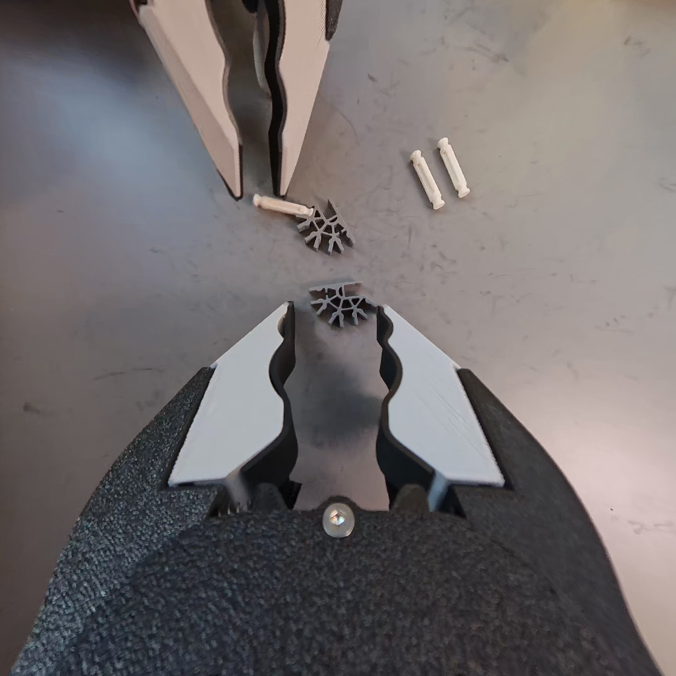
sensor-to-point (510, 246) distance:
15.9 centimetres
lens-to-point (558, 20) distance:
16.9 centimetres
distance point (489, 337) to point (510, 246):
5.3 centimetres
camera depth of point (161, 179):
15.8 centimetres
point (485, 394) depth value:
8.4 centimetres
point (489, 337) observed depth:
15.6 centimetres
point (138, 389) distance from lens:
15.1 centimetres
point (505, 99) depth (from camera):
16.5 centimetres
